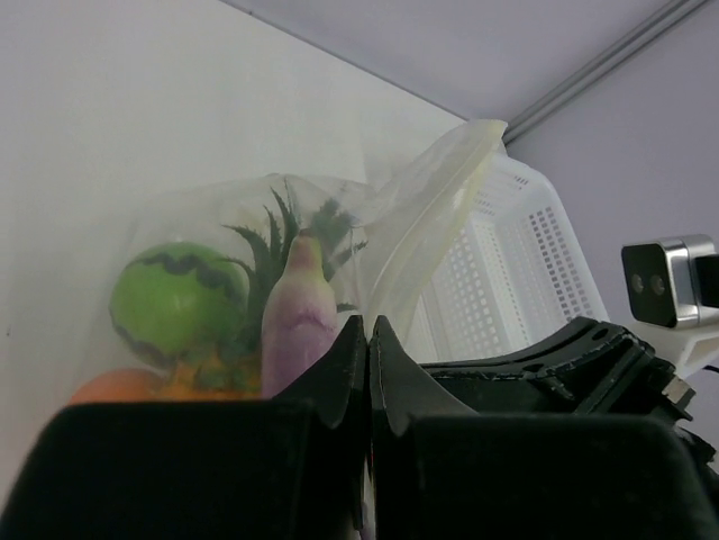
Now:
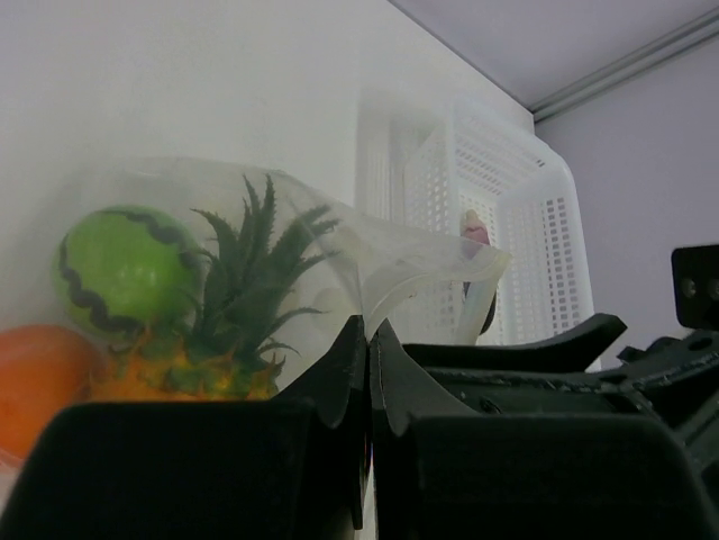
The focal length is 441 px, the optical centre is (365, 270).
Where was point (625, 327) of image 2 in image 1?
moved
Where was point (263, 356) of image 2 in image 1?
hidden
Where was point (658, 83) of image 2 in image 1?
[605, 95]
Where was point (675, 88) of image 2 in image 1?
[620, 97]
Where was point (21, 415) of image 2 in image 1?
hidden
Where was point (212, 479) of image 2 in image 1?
on the gripper
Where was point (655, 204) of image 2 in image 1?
[628, 197]
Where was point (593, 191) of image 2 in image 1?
[572, 196]
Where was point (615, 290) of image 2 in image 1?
[612, 279]
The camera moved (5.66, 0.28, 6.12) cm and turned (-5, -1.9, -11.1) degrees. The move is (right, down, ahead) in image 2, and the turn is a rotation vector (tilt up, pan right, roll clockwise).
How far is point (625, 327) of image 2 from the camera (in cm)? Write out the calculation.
Match in image 1: it moved, so can't triangulate
Depth: about 22.5 cm
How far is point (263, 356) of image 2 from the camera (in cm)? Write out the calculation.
Match in image 1: hidden, so can't triangulate
Depth: about 35.6 cm
